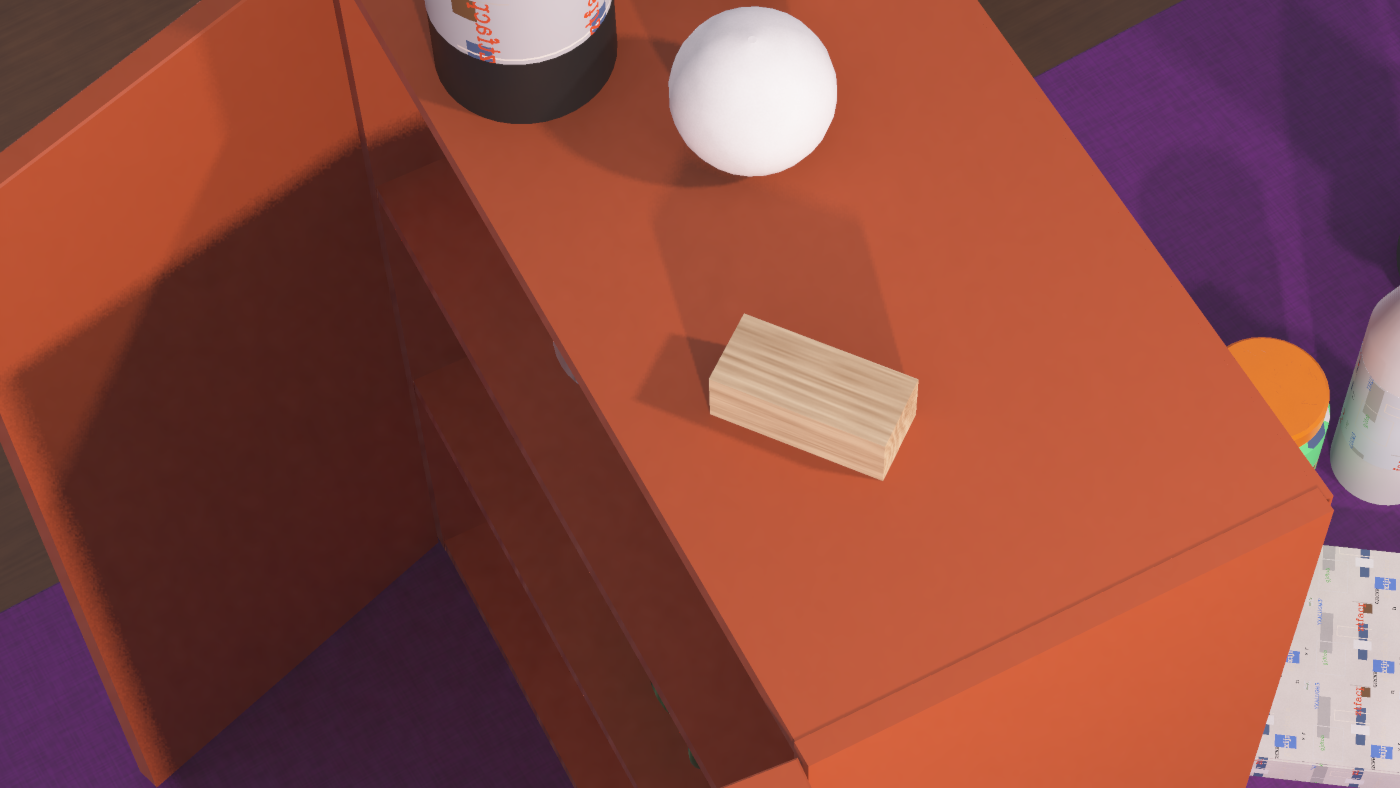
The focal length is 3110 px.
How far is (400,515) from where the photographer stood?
1716 millimetres

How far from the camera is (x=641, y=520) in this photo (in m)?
1.369

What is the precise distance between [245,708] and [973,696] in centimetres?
68.3

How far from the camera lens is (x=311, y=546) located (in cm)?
165.9

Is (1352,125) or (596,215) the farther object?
(1352,125)

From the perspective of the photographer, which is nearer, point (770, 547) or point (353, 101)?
point (770, 547)

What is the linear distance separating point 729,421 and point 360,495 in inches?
20.22

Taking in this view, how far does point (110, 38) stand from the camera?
2.833 metres

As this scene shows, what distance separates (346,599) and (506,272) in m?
0.355

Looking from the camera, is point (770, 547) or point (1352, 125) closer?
point (770, 547)

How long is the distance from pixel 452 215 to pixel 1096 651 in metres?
0.433

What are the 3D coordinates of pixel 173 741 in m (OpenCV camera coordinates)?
(-0.284, 0.188, 1.680)

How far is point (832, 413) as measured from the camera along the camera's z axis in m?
1.161

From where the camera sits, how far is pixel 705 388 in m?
1.198

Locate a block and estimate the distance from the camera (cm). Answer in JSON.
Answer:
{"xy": [813, 396], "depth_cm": 116.5}

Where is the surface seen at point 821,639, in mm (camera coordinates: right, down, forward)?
(45, 90, 1142)

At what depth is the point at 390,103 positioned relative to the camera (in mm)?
1419

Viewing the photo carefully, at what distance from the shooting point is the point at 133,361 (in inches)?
55.56
